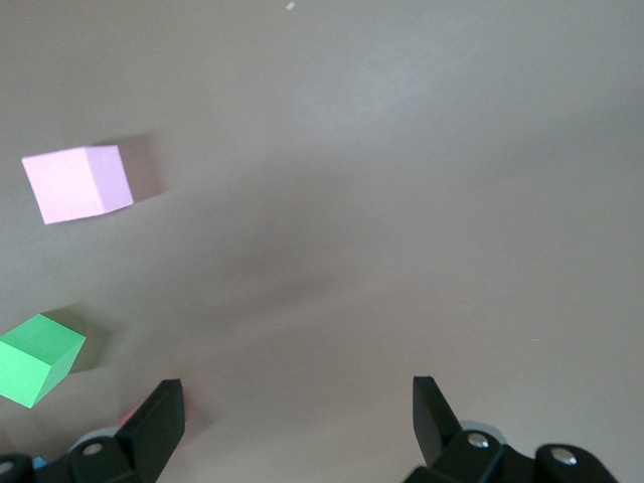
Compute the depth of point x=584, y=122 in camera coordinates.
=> Point x=584, y=122 is at a depth of 39.6 centimetres.
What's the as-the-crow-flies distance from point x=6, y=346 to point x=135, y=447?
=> Measured point to point, point x=6, y=346 and point x=135, y=447 are 39.4 centimetres apart.
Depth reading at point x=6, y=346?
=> Point x=6, y=346 is at a depth of 39.6 centimetres.
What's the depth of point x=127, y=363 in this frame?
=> The distance between the camera and point x=127, y=363 comes out to 46.9 centimetres.
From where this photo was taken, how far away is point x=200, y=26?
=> The estimated depth of point x=200, y=26 from the camera is 37.4 centimetres.
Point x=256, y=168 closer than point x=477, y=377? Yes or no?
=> yes
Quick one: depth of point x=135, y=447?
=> Point x=135, y=447 lies at roughly 11.3 centimetres from the camera.
